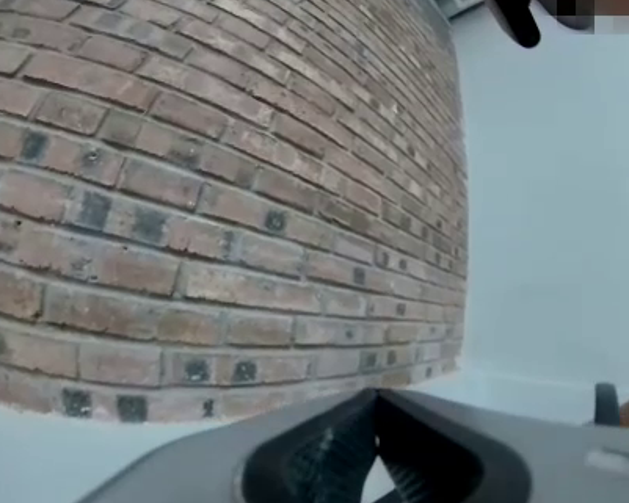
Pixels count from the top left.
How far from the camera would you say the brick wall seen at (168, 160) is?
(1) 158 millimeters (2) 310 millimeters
(2)
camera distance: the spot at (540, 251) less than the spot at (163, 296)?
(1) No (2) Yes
(1)
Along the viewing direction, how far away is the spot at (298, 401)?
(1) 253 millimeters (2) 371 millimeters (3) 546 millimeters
(2)
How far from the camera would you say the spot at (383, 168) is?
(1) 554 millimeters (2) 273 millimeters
(1)
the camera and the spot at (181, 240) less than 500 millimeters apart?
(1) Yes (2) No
(1)
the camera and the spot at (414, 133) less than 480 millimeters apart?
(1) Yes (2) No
(2)
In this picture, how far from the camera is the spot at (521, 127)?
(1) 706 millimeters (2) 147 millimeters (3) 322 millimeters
(1)
